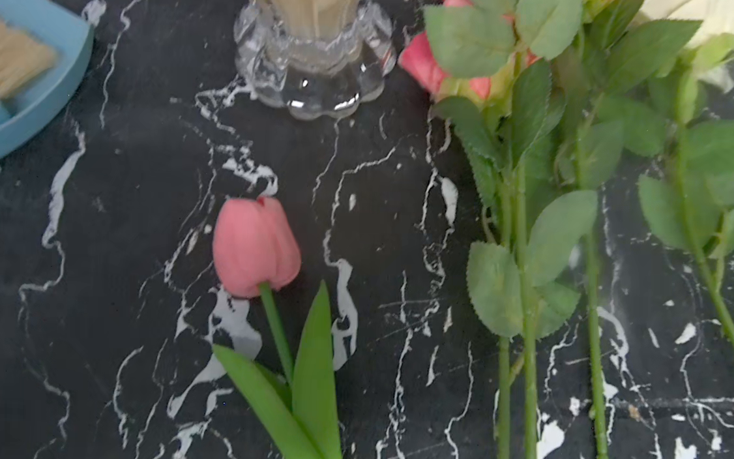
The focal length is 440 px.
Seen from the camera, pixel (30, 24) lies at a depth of 10.7 in.
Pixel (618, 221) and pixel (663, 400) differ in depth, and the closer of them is pixel (663, 400).
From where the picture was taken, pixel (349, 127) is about 10.2 in away.
